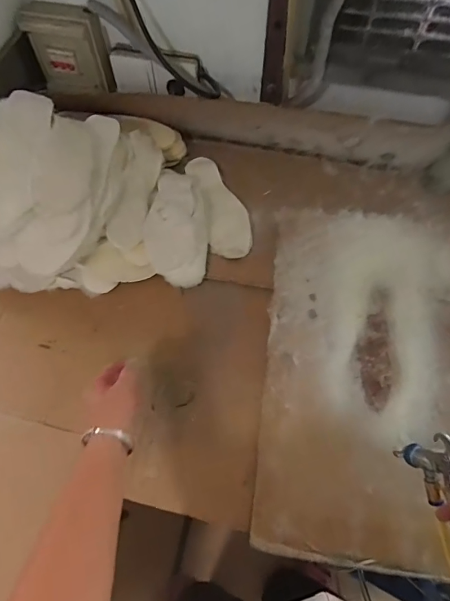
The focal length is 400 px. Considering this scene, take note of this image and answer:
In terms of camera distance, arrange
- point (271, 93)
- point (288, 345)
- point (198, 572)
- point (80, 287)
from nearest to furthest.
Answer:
1. point (288, 345)
2. point (80, 287)
3. point (271, 93)
4. point (198, 572)

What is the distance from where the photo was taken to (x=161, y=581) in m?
1.10

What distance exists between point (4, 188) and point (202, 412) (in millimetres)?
435

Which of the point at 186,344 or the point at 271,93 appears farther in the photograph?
the point at 271,93

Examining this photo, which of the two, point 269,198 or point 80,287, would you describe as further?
point 269,198

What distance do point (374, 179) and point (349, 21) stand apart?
1.020ft

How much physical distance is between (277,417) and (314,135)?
576 mm

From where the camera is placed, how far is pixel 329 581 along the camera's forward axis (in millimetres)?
1069

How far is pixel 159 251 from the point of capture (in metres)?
0.71

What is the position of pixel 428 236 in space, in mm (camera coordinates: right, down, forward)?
(371, -117, 738)

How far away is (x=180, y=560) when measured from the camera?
113.4 centimetres

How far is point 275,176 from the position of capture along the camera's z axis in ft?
2.86

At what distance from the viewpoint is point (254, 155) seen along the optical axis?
91.3 centimetres

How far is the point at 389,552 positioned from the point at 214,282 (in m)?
0.48

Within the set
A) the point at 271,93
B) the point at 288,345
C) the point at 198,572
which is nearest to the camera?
the point at 288,345

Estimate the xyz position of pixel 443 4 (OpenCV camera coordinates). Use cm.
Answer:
(34.5, -46.7, 64.0)

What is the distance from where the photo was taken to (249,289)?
71.7 centimetres

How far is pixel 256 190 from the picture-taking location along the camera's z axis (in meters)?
0.85

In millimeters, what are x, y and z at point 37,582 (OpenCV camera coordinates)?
(-164, 246, 354)

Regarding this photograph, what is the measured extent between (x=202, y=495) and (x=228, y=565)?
714 millimetres

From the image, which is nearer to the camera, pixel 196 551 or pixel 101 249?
pixel 101 249

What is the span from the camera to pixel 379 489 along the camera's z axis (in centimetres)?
57.7

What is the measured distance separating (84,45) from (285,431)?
78.0cm
